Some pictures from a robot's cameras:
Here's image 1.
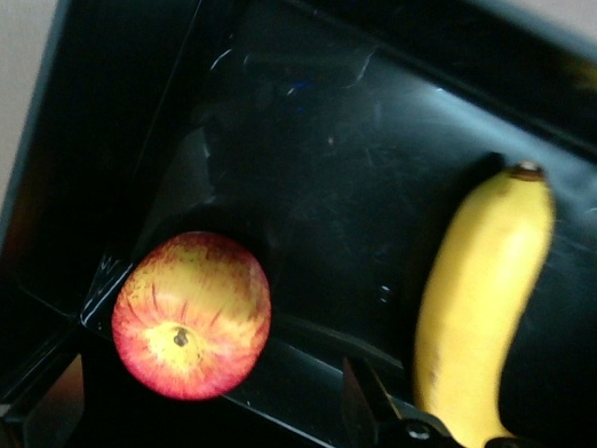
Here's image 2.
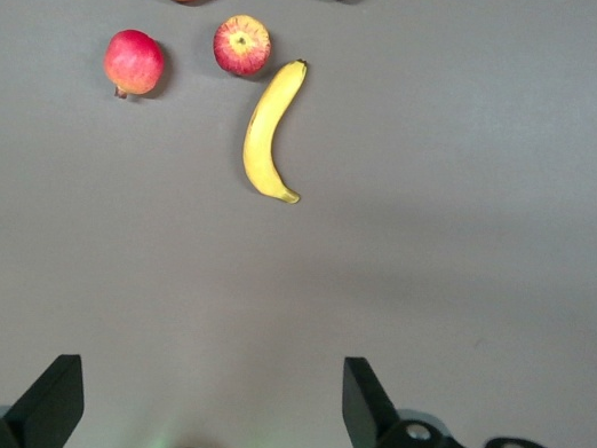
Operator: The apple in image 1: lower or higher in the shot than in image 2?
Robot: Lower
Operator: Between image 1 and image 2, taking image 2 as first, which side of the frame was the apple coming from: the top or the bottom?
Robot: The top
